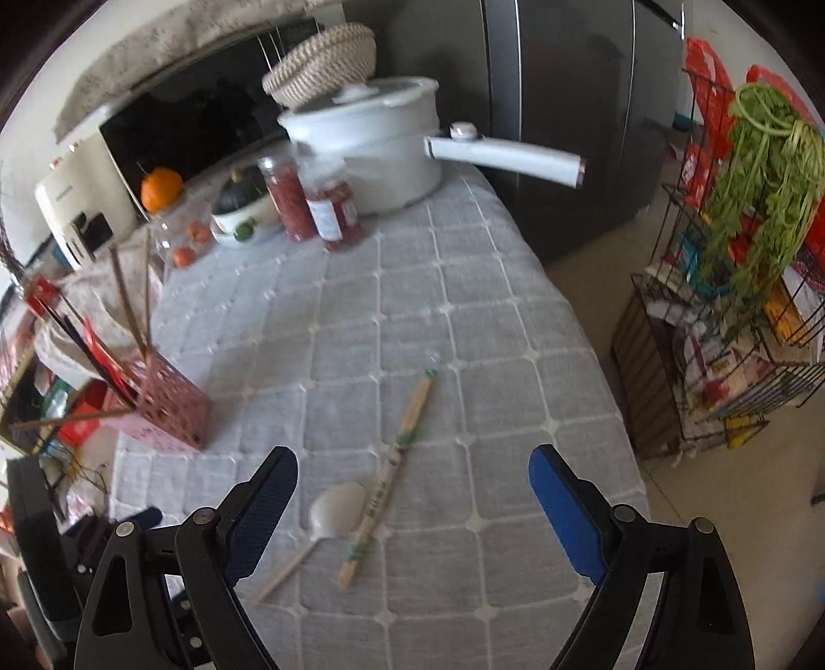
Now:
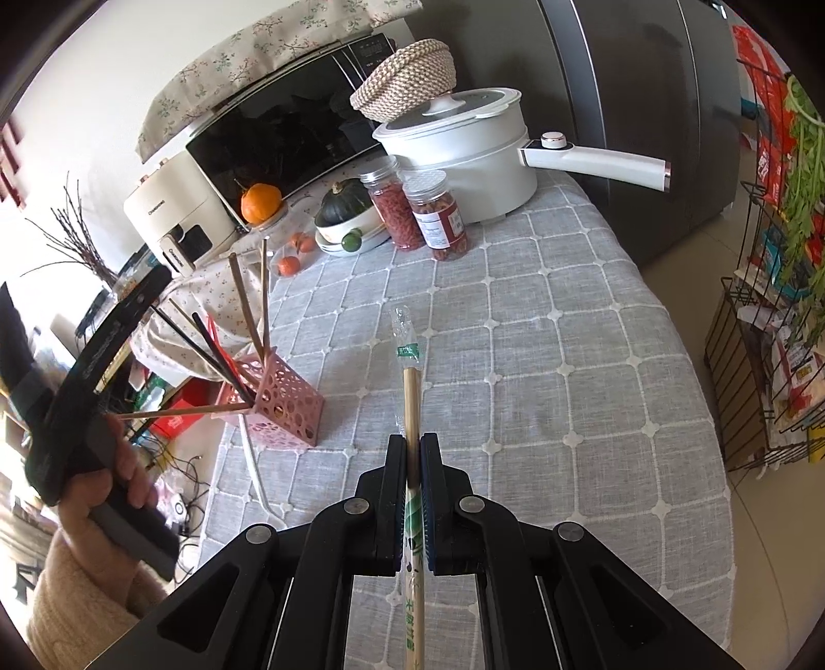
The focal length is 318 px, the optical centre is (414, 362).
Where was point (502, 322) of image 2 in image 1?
[391, 315]
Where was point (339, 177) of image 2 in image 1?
[243, 164]
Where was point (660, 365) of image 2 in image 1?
[561, 360]
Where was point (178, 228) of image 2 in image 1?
[82, 216]
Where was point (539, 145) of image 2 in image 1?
[447, 135]
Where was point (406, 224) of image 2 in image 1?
[300, 213]
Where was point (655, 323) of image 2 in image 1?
[556, 317]
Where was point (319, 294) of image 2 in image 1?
[211, 287]
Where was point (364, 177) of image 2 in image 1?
[261, 162]
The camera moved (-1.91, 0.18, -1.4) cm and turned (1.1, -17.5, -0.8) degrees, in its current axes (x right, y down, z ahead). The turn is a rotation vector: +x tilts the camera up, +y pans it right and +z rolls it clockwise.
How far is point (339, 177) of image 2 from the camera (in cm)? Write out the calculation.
Same point in image 1: (243, 164)
Lens distortion: too large to triangulate
Depth ~ 58.7 cm
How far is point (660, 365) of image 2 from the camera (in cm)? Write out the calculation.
Same point in image 1: (561, 360)
Lens distortion: too large to triangulate
Depth ~ 23.2 cm
